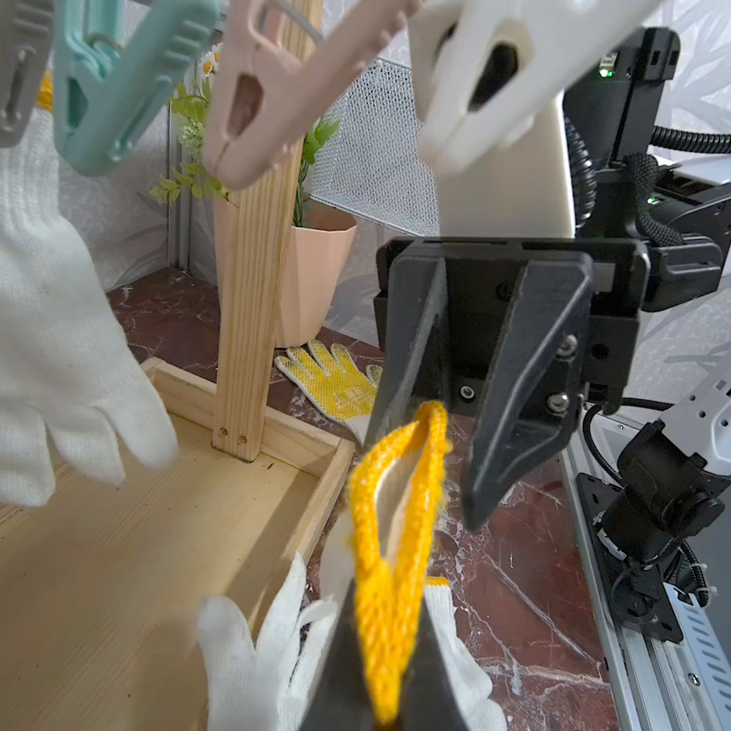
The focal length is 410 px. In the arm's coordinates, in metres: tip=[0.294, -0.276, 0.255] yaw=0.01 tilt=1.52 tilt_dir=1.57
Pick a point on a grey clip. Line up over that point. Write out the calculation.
Grey clip: at (1, 34)
Going straight down, the gripper lands at: (387, 595)
Error right in the image ≈ -0.124 m
Error up in the image ≈ 0.072 m
Image right, in the arm's axes = (cos(yaw), sin(yaw)) = (cos(0.01), sin(0.01)) = (1.000, 0.010)
Image up, in the arm's axes = (-sin(yaw), cos(yaw)) = (-0.010, 1.000)
Move = error right × image right + error up × image up = -0.124 × (1.000, 0.010) + 0.072 × (-0.010, 1.000) = (-0.125, 0.071) m
New position = tip + move = (0.294, -0.276) + (-0.125, 0.071) = (0.169, -0.205) m
Distance to move = √((-0.125)² + 0.071²) = 0.144 m
Lined up to begin with (within 0.02 m)? 0.144 ≥ 0.02, so no
